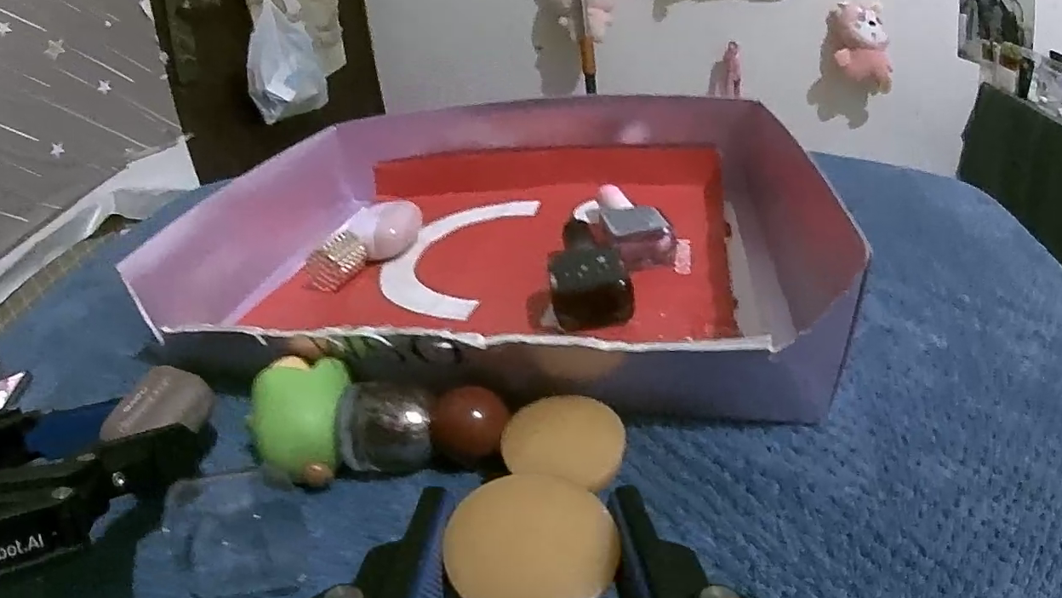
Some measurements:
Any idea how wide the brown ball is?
2.4 centimetres
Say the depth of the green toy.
16.4 centimetres
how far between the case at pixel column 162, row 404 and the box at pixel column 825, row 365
23.5 centimetres
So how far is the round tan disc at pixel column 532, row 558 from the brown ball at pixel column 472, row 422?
6.9 centimetres
